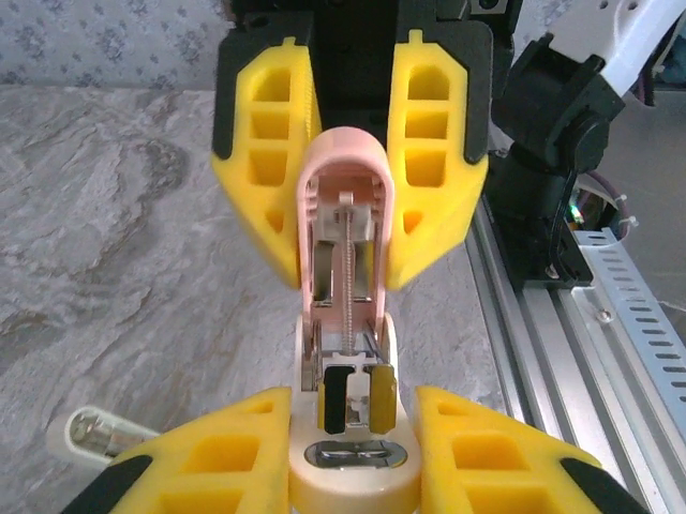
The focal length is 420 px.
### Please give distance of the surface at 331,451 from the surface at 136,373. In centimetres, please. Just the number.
27.2

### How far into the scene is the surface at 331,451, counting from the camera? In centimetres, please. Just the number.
6.7

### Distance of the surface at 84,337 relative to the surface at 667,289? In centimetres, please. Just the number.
47.5

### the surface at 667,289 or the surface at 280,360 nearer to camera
surface at 280,360

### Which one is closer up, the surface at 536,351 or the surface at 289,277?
surface at 289,277

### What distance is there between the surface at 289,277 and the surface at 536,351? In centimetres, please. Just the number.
26.7

